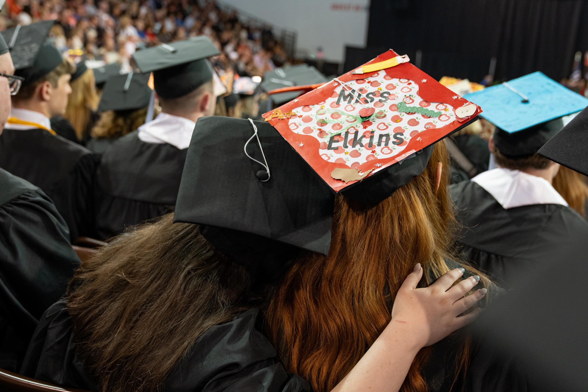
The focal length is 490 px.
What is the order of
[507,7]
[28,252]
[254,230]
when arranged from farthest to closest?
1. [507,7]
2. [28,252]
3. [254,230]

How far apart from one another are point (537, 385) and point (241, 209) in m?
0.75

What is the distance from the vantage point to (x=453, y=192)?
2478 millimetres

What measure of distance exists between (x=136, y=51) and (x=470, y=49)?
1427cm

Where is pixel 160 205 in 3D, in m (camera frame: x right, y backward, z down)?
(-0.74, -2.75, 0.05)

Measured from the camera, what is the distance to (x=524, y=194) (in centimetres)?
222

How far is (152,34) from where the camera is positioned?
14.4 metres

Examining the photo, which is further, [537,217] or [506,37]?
[506,37]

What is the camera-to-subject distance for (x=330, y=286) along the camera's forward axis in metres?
1.11

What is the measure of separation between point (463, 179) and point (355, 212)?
2.74m

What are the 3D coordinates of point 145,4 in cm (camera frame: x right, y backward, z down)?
(-470, -1586, -606)

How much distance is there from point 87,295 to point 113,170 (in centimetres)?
162

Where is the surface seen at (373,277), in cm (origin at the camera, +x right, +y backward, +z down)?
(18, -111, 19)

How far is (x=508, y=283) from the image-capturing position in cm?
212

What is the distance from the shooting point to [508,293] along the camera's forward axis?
81cm

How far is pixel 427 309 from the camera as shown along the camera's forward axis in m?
1.07

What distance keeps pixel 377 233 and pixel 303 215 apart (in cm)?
17

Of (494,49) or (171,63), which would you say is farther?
(494,49)

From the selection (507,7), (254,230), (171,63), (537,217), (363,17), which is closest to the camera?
(254,230)

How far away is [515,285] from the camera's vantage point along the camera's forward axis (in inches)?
31.9

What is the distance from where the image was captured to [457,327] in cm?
110

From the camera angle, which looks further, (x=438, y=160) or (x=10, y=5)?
(x=10, y=5)

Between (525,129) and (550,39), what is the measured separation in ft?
46.6
